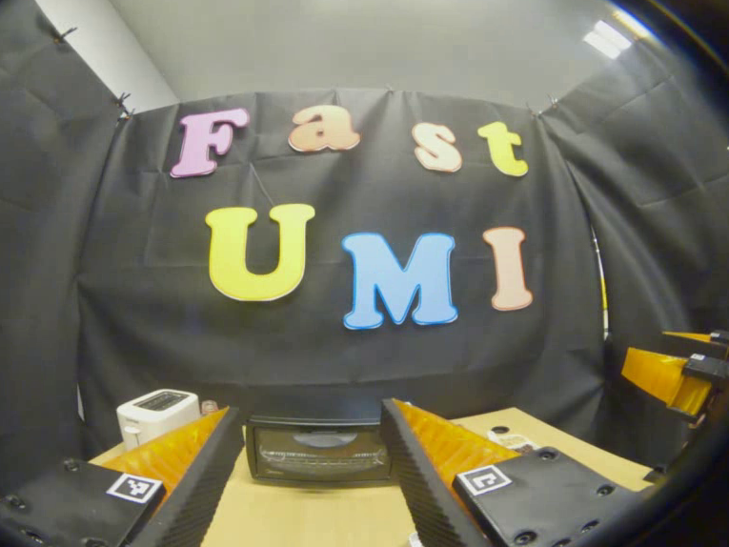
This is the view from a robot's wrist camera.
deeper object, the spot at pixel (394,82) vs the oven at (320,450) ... spot at pixel (394,82)
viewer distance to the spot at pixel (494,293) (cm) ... 74
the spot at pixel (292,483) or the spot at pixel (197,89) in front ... spot at pixel (292,483)
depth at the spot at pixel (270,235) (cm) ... 71
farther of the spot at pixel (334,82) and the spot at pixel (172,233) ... spot at pixel (334,82)
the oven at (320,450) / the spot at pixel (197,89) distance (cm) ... 170
